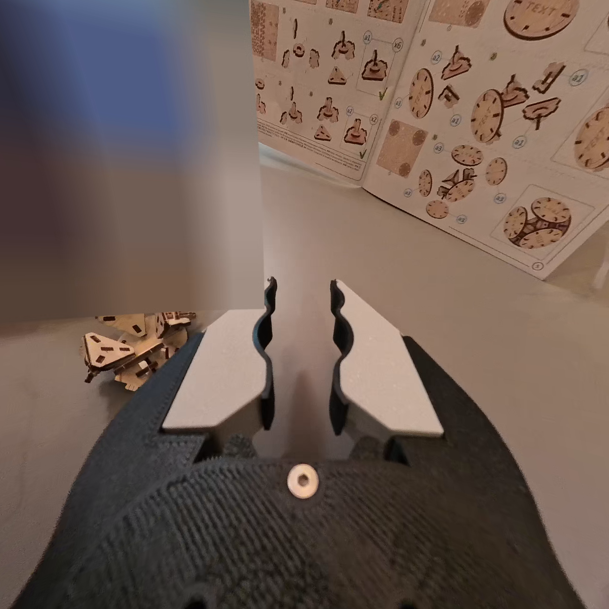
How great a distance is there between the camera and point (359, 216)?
251mm

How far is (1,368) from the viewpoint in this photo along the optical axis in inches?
7.38

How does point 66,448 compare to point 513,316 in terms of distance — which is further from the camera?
point 513,316

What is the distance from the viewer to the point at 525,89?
0.550ft

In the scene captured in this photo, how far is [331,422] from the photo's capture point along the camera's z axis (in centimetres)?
15.4

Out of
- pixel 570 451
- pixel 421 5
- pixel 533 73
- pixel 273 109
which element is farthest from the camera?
pixel 273 109

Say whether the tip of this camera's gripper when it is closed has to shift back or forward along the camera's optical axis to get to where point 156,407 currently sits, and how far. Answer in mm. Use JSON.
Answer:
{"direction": "back", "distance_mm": 85}

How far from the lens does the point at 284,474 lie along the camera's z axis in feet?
0.167

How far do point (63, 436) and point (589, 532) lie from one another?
0.955 ft

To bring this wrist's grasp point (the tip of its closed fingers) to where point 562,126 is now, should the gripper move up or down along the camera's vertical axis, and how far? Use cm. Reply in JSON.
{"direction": "up", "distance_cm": 9.9}

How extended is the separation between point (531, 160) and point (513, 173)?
11mm

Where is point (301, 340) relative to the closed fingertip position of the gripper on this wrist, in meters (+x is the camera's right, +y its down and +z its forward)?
(-0.002, 0.040, 0.032)

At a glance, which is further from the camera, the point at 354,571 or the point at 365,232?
the point at 365,232

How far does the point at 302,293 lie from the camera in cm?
20.7

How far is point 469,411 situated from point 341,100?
0.282 meters

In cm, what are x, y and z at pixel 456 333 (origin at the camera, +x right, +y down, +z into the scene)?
(10.7, 2.1, 18.1)

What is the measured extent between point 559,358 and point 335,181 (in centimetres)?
24.6

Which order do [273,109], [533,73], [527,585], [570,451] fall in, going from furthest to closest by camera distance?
[273,109] > [533,73] > [570,451] > [527,585]

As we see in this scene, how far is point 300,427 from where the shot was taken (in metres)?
0.155

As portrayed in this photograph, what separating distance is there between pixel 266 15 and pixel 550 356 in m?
0.374

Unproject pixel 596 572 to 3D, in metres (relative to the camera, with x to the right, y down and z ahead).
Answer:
(0.131, 0.121, 0.115)

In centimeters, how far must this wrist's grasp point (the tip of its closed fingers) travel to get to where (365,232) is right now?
11.7

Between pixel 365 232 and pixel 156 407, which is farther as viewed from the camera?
pixel 365 232

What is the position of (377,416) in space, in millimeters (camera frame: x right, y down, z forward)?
(19, 29, 66)

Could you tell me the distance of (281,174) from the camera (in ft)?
0.975

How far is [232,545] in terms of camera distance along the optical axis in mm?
42

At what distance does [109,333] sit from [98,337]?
1.37 inches
